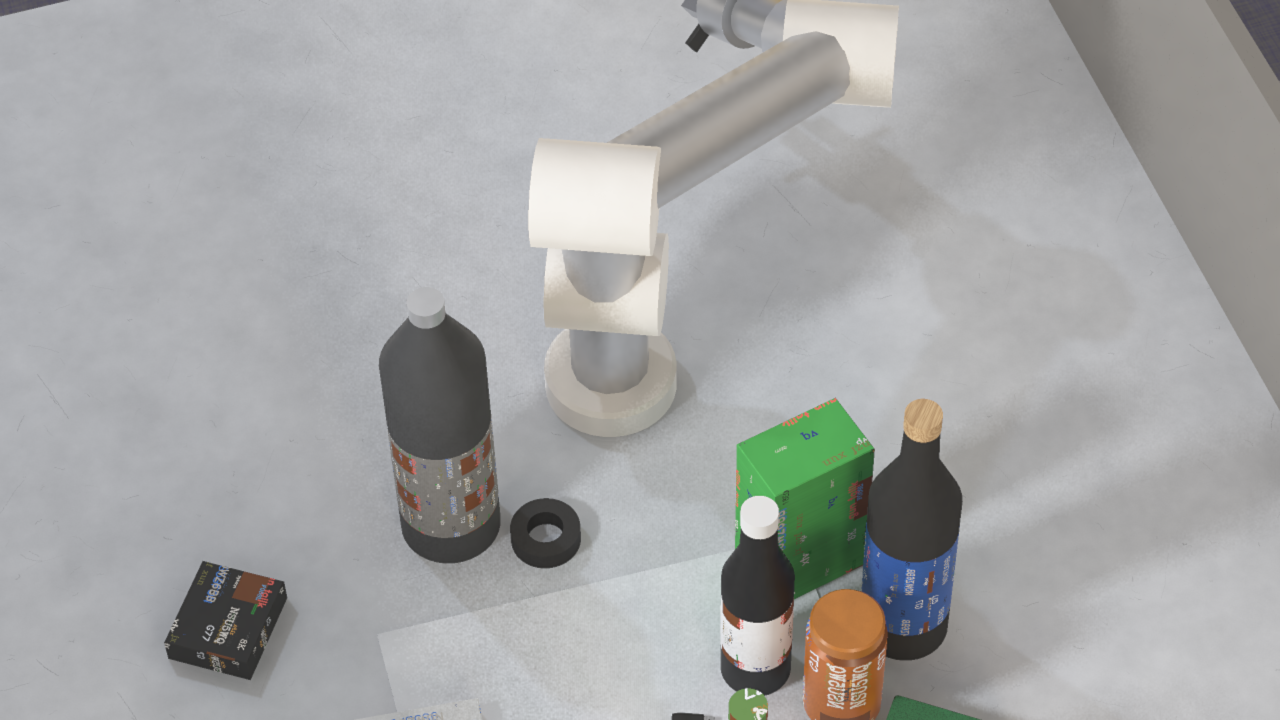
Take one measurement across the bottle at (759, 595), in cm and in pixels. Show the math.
Real size ~ 5.8 cm
Edges: (721, 595), (793, 596)
Size in pixels = sqrt((793 - 721)**2 + (596 - 595)**2) = 72 px
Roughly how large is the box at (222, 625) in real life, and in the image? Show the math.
Real size ~ 9.2 cm
Edges: (204, 667), (247, 572)
Size in pixels = sqrt((247 - 204)**2 + (667 - 572)**2) = 104 px
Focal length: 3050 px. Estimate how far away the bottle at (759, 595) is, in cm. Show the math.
Depth = focal length * real size / size in pixels = 3050 * 5.8 / 72 = 245.7 cm
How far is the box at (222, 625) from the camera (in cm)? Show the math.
Depth = focal length * real size / size in pixels = 3050 * 9.2 / 104 = 269.8 cm
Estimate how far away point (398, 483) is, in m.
2.60
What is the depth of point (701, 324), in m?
2.81
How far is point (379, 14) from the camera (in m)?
3.06
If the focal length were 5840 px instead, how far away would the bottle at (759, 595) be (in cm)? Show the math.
Depth = focal length * real size / size in pixels = 5840 * 5.8 / 72 = 470.4 cm
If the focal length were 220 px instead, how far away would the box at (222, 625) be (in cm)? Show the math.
Depth = focal length * real size / size in pixels = 220 * 9.2 / 104 = 19.5 cm
